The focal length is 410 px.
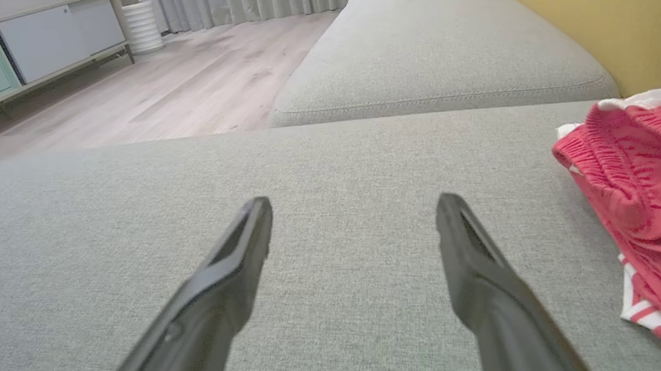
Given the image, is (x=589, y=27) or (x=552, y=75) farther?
(x=589, y=27)

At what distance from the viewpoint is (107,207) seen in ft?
1.23

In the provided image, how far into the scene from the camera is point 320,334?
22.0cm

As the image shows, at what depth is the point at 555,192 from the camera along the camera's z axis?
279 millimetres

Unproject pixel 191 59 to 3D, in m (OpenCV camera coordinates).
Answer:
(-0.922, -0.840, 2.739)

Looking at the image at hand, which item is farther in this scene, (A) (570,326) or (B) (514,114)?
(B) (514,114)

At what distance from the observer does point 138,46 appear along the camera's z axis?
3.13 metres

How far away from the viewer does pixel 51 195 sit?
424 millimetres

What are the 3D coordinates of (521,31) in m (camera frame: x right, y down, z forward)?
(0.343, -0.277, 0.714)

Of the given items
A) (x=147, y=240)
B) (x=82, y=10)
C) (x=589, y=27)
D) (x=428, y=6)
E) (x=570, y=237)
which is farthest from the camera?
(x=82, y=10)

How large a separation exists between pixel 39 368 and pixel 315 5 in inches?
146.04

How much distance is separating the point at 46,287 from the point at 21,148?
1.87 meters

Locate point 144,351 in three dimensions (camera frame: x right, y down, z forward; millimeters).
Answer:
(-29, 26, 66)

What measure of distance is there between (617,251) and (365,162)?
0.20 meters

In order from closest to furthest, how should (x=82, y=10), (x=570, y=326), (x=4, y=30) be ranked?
(x=570, y=326) → (x=4, y=30) → (x=82, y=10)

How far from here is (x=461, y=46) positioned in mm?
677

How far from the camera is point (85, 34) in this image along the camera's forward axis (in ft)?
8.20

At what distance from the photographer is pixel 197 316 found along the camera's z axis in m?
0.07

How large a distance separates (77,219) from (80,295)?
10.9 cm

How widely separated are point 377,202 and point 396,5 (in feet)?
3.08

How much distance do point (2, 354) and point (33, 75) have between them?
2.45m

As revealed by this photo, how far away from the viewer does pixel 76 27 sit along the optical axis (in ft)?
8.01

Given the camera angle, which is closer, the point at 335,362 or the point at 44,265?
the point at 335,362
